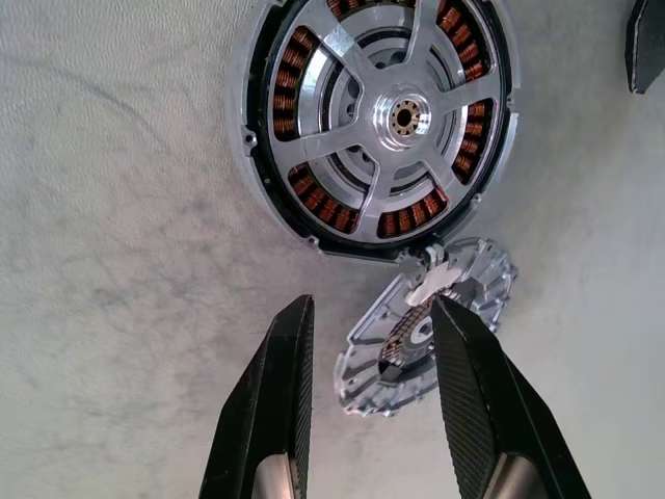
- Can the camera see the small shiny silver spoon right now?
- nope
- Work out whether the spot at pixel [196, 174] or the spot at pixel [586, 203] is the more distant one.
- the spot at pixel [586, 203]
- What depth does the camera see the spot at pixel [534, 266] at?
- 21.1cm
